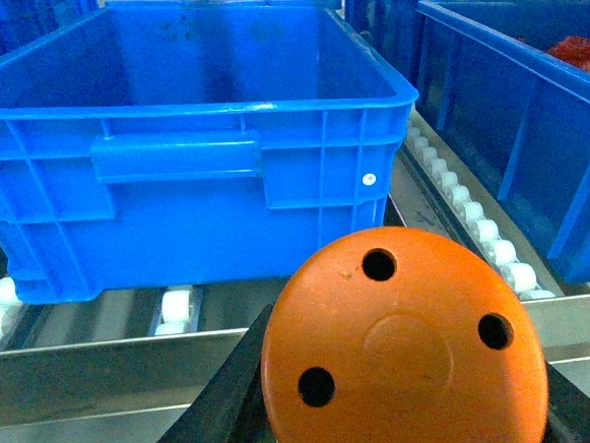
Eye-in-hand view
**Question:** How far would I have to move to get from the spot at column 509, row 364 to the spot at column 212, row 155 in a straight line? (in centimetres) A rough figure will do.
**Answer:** 22 cm

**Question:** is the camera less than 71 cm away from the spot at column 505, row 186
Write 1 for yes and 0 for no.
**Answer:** 1

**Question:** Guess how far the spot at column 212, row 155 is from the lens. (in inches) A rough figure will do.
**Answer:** 10 in

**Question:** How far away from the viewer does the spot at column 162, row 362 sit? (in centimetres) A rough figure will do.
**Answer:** 31 cm

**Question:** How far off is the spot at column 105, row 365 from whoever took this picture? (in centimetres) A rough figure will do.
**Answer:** 30 cm

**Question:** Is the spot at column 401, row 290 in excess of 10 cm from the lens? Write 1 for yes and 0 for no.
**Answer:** 0

